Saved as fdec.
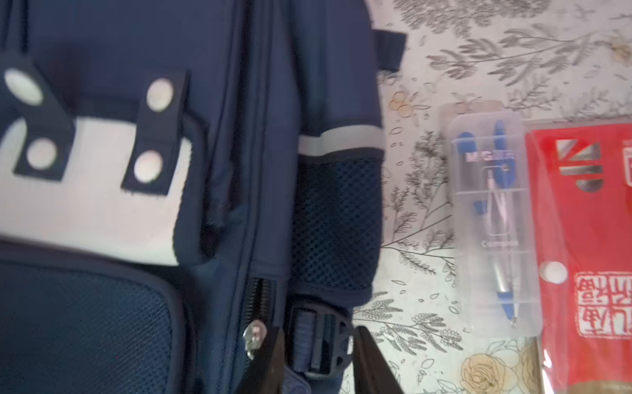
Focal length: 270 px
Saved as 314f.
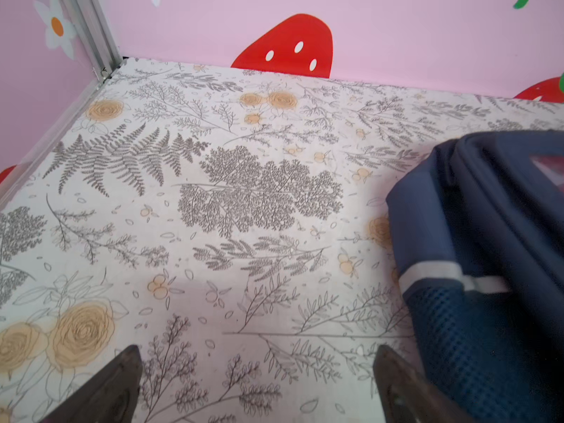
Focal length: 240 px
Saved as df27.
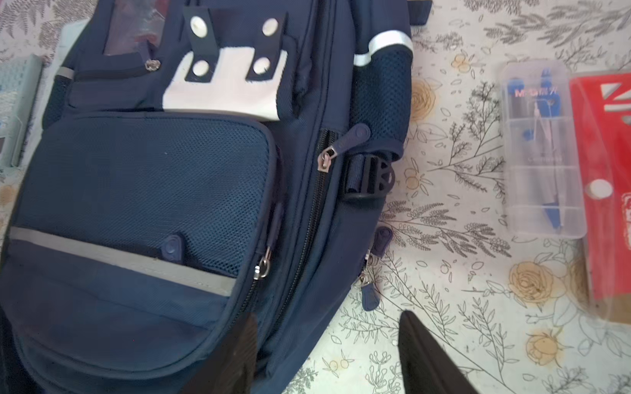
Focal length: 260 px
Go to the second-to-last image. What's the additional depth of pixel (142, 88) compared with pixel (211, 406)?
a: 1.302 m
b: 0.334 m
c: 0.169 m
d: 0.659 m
c
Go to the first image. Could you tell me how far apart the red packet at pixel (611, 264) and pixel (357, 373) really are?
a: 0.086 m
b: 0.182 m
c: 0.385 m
b
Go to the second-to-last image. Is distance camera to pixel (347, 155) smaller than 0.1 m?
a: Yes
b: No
b
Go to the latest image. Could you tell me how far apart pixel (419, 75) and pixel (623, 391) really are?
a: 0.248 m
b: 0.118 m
a
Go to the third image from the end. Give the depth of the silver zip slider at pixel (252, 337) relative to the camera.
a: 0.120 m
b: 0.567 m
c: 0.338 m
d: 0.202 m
a
